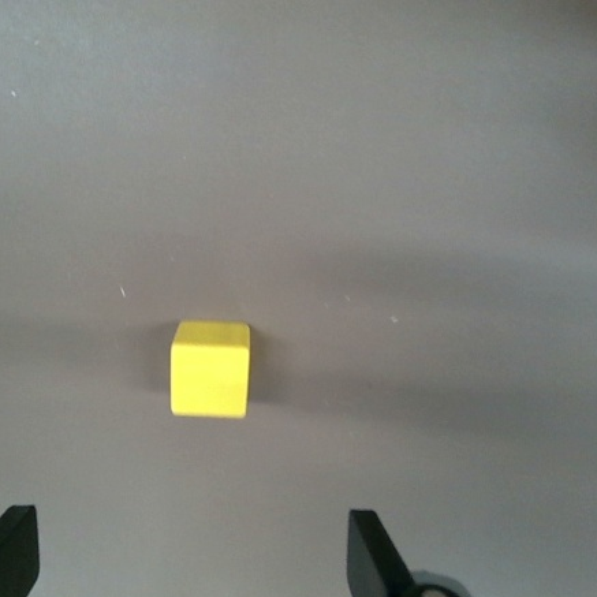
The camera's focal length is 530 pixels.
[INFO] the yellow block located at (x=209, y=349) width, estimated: 4.9 cm
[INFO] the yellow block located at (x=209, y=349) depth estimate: 33.2 cm
